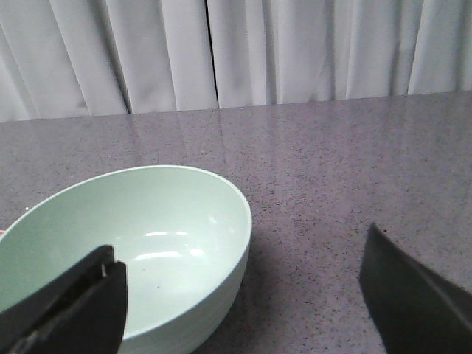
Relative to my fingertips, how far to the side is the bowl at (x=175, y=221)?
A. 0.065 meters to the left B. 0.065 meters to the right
A.

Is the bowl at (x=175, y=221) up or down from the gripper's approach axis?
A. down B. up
A.

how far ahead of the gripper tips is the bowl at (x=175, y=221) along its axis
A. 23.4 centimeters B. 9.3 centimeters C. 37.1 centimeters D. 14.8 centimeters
A.

